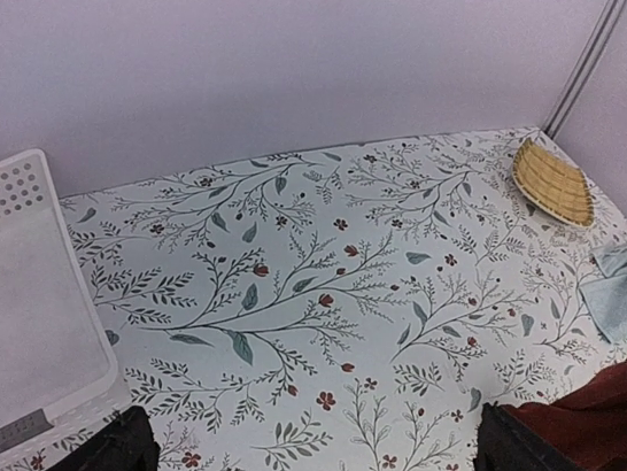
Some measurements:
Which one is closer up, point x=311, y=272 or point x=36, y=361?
point x=36, y=361

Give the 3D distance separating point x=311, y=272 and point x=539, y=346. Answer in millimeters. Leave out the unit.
282

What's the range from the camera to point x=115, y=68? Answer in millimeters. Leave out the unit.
338

